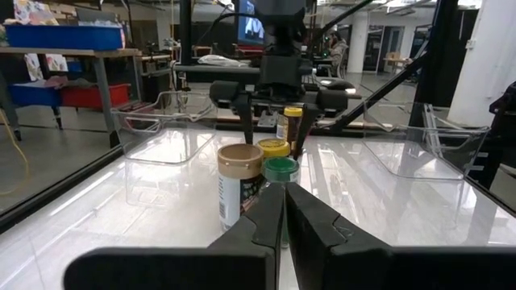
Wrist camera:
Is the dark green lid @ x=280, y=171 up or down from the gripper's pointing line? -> down
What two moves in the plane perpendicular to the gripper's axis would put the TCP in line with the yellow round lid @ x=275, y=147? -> right 8 mm, down 58 mm
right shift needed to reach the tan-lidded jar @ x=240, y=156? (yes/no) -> no
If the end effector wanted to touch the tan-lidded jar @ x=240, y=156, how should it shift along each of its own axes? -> left 35 mm, down 62 mm, forward 198 mm
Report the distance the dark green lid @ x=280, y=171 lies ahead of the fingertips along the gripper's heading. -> ~147 mm
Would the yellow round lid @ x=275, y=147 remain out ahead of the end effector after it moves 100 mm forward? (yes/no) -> yes
